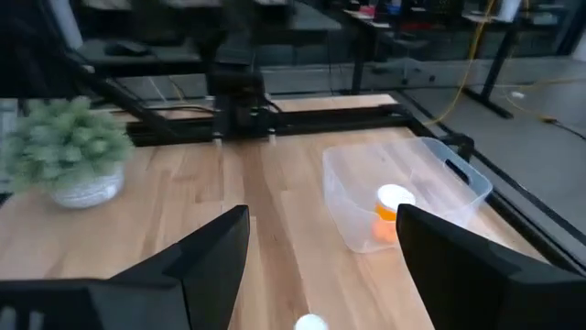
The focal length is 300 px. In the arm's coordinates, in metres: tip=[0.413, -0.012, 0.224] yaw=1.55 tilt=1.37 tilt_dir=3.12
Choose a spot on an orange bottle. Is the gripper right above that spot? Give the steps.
Orange bottle: at (394, 195)
Spot straight below the gripper: below the image
Error right in the image: about 0.106 m
Error up in the image: about 0.206 m
Image right, in the arm's axes = (cos(yaw), sin(yaw)) = (cos(1.55), sin(1.55)) = (0.021, 1.000)
Image up, in the arm's axes = (-sin(yaw), cos(yaw)) = (-1.000, 0.021)
Move = error right * image right + error up * image up = 0.106 * (0.021, 1.000) + 0.206 * (-1.000, 0.021) = (-0.204, 0.110) m
New position = tip + move = (0.413, -0.012) + (-0.204, 0.110) = (0.209, 0.098) m
Distance to move = sqrt((-0.204)^2 + 0.110^2) = 0.232 m
Lined up (within 0.02 m)? 0.232 >= 0.02, so no
